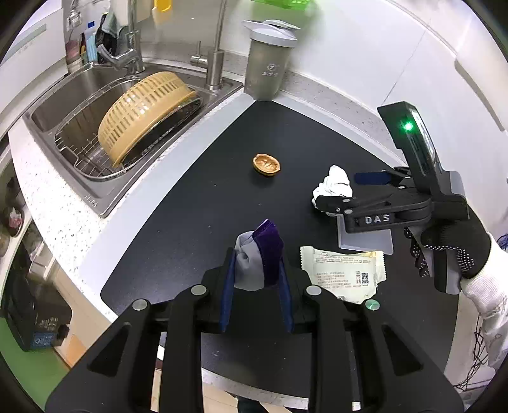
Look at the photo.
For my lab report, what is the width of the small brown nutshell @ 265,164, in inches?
1.5

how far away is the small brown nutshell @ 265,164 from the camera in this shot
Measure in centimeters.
26.3

